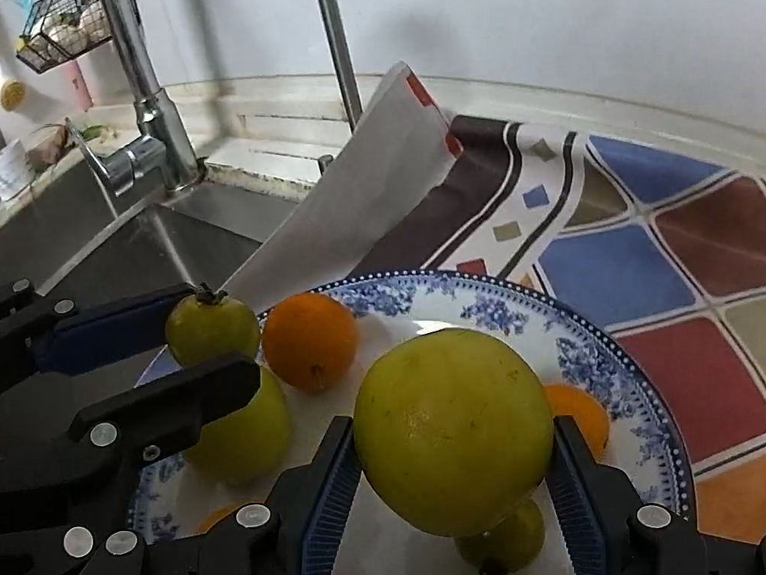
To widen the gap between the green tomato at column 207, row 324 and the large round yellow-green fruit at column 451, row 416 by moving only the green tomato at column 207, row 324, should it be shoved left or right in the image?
Left

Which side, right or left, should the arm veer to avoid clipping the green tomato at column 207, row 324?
Right

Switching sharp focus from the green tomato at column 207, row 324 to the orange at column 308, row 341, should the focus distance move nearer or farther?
Farther

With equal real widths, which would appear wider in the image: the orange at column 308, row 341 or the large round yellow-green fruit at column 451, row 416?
The large round yellow-green fruit

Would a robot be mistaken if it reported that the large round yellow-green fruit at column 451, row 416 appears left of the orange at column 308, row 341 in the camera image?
Yes

